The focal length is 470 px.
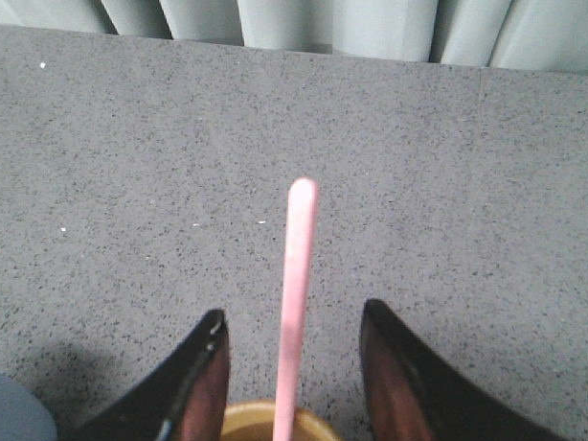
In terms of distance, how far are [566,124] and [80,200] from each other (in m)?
0.41

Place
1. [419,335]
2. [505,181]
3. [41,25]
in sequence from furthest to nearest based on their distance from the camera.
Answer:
[41,25], [505,181], [419,335]

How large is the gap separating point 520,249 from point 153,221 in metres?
0.28

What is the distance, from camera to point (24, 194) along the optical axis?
15.86 inches

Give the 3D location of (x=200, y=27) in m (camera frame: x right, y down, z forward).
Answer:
(-0.099, -0.205, 0.499)

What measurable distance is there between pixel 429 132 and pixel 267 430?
0.29m

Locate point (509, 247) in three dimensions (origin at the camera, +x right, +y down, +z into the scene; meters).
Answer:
(0.153, 0.019, 0.337)

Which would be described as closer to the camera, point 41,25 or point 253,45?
point 253,45

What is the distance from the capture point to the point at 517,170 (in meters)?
0.37

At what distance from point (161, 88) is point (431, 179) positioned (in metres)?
0.27

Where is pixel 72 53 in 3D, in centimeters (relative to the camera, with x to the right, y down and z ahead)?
(-23.4, -17.6, 49.7)

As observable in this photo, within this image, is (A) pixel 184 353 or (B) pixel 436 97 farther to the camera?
(B) pixel 436 97

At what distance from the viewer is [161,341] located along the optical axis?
32.4 cm

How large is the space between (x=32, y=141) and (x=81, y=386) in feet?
0.79

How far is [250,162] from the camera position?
1.308 feet

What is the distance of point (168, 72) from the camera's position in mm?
467

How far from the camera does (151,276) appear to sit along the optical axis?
0.35 m

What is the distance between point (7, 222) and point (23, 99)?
148 mm

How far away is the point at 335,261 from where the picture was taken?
1.128ft

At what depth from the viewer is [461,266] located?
33.3 cm

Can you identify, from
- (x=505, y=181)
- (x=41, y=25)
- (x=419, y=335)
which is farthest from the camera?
(x=41, y=25)

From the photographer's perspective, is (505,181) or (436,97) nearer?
(505,181)

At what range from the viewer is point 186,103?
0.44 metres
